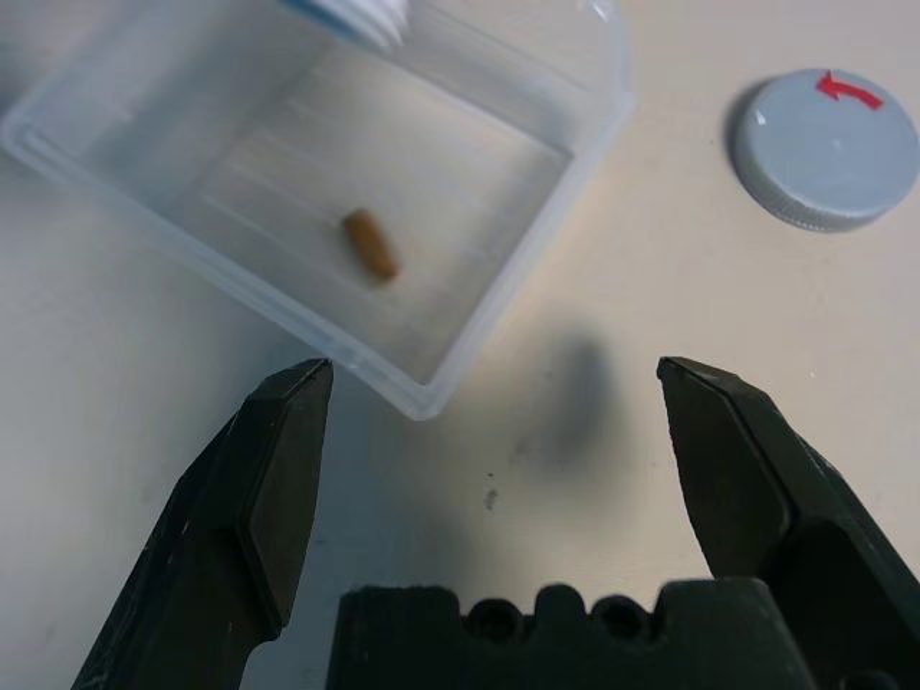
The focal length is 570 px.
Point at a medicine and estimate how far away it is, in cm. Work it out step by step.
Pixel: (371, 246)
Opposite edges: (353, 213), (387, 281)
Apparent span = √((387 − 353)² + (281 − 213)²) = 76 px
Actual span ≈ 2.3 cm
Depth = focal length × actual span ÷ apparent span = 570 × 2.3 ÷ 76 = 17.2 cm
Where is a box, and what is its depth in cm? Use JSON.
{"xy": [476, 216], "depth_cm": 17.0}
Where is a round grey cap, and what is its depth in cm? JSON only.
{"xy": [822, 150], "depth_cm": 17.1}
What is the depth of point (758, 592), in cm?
6.2
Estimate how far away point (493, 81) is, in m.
0.18
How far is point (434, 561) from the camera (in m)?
0.14
